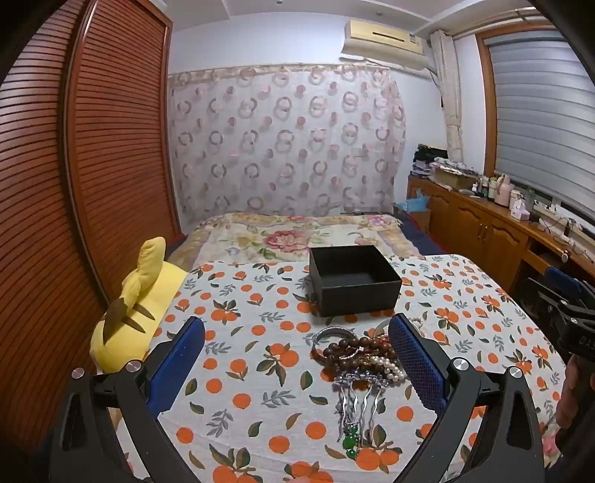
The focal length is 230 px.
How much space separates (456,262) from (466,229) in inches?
50.15

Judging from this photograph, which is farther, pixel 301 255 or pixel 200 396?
pixel 301 255

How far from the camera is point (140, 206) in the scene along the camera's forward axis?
33.33 inches

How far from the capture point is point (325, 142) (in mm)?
1961

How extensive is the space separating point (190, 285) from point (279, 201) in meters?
1.868

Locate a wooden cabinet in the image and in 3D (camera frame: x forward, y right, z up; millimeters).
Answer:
(483, 223), at (1194, 1300, 209)

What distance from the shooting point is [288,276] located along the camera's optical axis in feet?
1.442

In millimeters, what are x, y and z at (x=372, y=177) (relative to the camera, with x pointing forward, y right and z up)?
(2109, 745, 749)

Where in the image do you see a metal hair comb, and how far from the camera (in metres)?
[360, 378], 0.226 metres

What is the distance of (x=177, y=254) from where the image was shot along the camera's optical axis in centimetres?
100.6

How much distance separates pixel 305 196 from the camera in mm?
2188

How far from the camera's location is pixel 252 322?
32.9 cm

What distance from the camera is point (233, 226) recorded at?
1.341m

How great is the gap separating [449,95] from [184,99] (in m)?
2.559

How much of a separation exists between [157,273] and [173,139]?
1895 mm

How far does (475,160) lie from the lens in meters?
1.511

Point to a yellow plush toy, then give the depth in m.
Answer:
(130, 315), 0.424 m

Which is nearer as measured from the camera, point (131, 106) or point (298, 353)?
point (298, 353)

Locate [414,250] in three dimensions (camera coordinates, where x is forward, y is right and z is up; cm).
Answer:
(111.5, 63.1, 1.5)

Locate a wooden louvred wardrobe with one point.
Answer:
(55, 185)

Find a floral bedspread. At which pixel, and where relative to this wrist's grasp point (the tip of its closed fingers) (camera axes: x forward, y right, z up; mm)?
(297,234), offset (1195, 3, 143)

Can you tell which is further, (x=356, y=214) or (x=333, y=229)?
(x=356, y=214)
